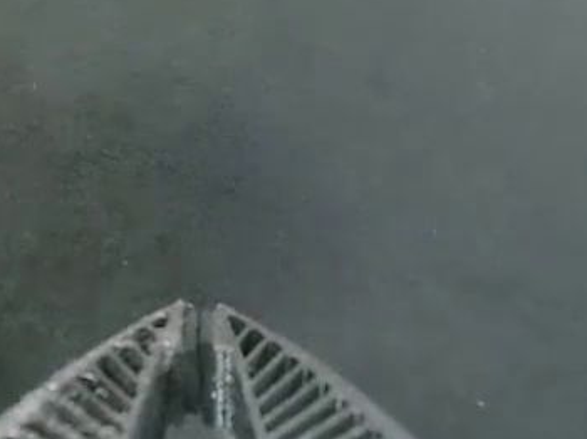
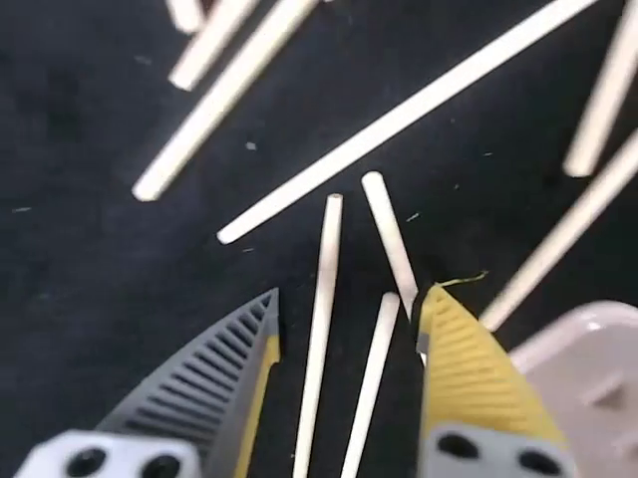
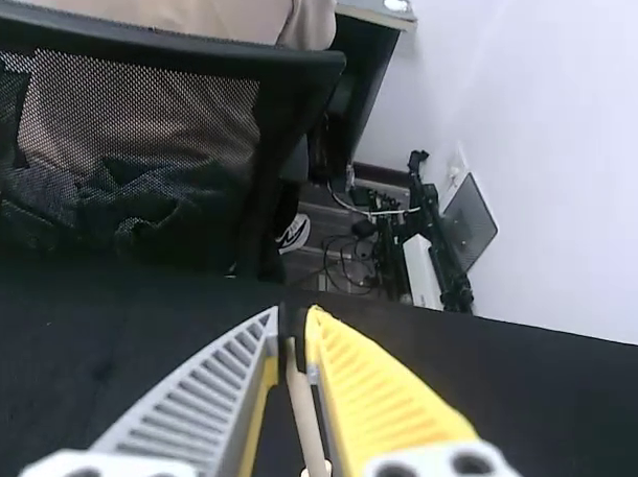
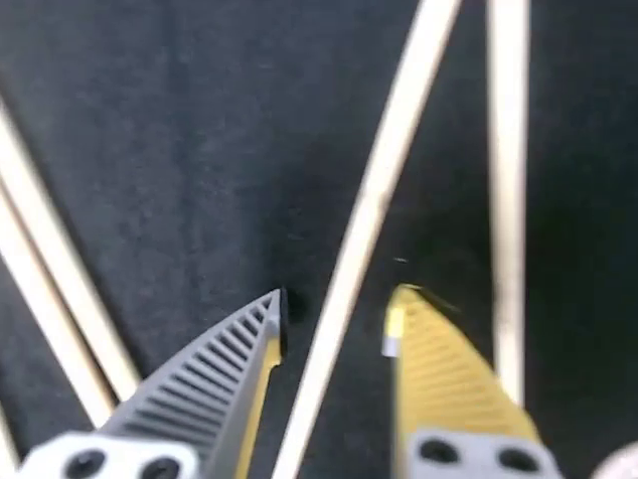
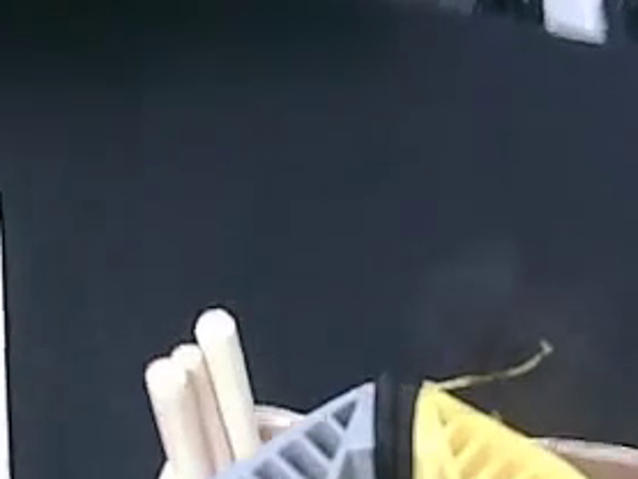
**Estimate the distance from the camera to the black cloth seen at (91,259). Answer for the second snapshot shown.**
around 0.142 m

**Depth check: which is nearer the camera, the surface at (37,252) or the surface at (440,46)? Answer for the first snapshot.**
the surface at (37,252)

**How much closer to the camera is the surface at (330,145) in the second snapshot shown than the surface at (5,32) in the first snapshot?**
0.176 m

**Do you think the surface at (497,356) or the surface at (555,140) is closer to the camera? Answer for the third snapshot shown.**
the surface at (497,356)

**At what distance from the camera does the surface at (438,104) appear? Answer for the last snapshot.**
around 0.462 m

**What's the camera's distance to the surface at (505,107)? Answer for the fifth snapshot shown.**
around 0.474 m

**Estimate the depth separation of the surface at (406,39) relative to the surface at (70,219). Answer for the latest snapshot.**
around 0.095 m

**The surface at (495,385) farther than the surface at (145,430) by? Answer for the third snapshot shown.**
around 0.456 m

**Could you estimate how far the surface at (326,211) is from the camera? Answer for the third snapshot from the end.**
around 1.754 m

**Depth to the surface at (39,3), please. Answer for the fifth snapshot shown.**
around 0.434 m

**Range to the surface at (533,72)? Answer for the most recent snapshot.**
around 0.491 m

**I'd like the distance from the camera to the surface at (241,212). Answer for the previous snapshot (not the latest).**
around 0.107 m

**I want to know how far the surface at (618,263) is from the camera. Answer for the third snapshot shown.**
around 1.003 m

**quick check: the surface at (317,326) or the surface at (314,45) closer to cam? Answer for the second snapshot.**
the surface at (314,45)

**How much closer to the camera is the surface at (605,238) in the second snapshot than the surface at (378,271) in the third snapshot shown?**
1.493 m

